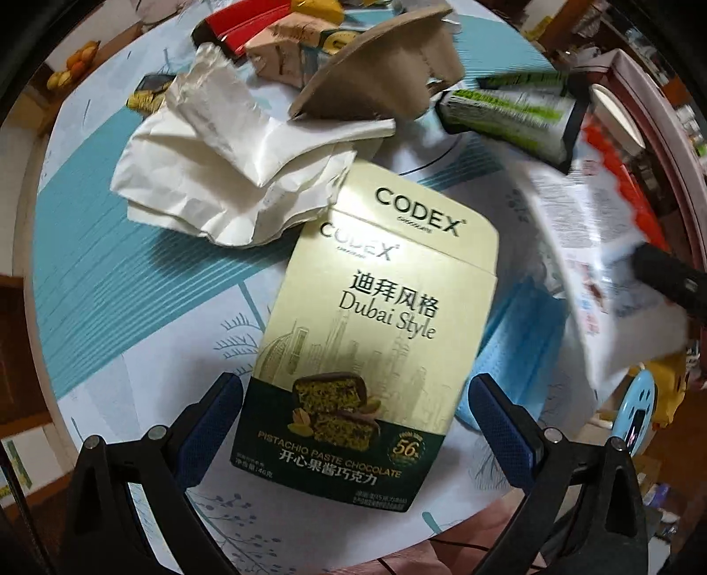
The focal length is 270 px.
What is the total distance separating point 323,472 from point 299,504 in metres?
0.048

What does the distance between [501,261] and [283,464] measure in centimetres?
20.3

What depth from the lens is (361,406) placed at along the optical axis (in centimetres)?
15.0

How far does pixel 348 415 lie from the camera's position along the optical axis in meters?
0.149

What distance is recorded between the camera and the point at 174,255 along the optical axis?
16.7 centimetres

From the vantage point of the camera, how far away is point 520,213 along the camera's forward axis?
18.1 centimetres

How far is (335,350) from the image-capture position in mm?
152

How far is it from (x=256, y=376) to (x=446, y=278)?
0.127 meters

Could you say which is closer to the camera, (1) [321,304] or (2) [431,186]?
(1) [321,304]

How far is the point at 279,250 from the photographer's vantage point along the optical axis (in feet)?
0.558

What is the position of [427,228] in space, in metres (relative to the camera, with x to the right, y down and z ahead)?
(0.046, -0.044, 0.161)

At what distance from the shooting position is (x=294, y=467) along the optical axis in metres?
0.145

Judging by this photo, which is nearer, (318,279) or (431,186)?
(318,279)

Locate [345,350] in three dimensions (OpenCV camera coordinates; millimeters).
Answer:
(-4, 29, 152)

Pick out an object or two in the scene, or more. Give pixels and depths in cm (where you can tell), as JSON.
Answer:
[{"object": "brown cardboard tray", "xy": [376, 84]}, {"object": "green wrapper", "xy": [508, 111]}, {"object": "blue face mask", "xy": [508, 354], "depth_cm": 16.9}]

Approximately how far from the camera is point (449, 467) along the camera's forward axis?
16.2cm

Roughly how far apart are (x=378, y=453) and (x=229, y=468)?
11.0 centimetres
